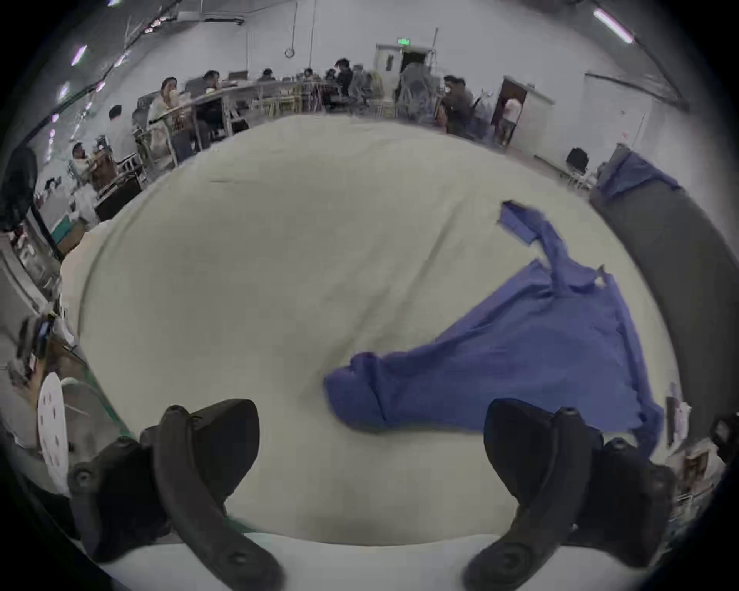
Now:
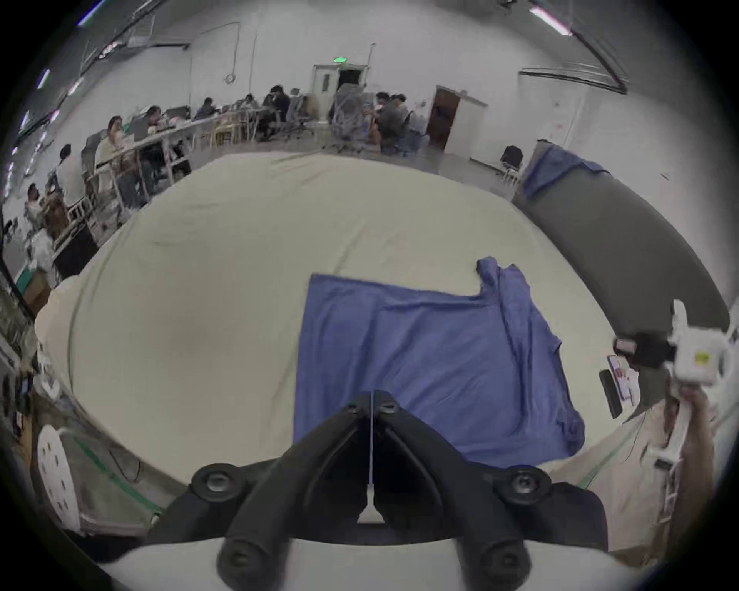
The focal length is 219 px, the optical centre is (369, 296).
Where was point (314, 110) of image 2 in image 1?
[377, 88]
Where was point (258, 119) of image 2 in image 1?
[320, 91]
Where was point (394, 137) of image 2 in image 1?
[461, 121]
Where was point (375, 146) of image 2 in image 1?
[440, 129]
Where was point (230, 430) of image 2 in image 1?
[299, 426]
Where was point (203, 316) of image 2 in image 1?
[272, 256]
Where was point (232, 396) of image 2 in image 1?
[308, 374]
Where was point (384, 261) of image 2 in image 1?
[494, 230]
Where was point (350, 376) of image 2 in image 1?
[481, 359]
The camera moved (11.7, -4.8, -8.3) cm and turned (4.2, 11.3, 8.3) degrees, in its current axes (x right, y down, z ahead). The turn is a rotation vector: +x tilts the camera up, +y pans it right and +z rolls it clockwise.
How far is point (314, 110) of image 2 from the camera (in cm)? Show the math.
In image 1: (377, 88)
Lens distortion: too large to triangulate
Estimated depth ≈ 412.0 cm
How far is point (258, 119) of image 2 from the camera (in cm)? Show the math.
In image 1: (320, 91)
Lens distortion: too large to triangulate
Estimated depth ≈ 316.2 cm
